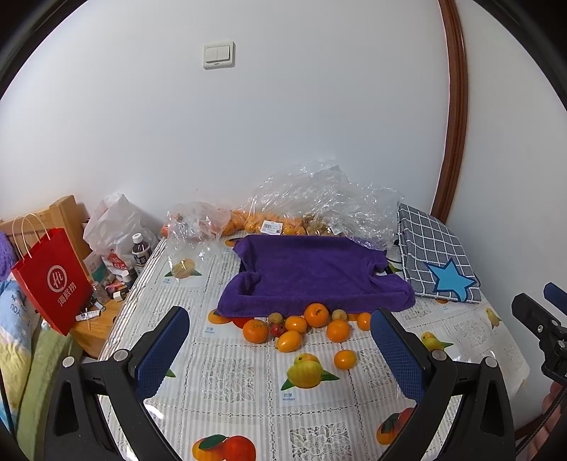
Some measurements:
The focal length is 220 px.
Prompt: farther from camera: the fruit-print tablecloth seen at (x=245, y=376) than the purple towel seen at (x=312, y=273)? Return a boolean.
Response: false

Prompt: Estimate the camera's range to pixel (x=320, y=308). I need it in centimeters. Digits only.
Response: 35.1

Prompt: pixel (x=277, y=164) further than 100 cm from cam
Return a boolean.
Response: false

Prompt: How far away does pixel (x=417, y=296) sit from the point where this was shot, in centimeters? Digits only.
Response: 41.2

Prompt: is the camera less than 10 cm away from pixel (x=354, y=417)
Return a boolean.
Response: false

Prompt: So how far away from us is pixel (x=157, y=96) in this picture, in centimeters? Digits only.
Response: 46.3

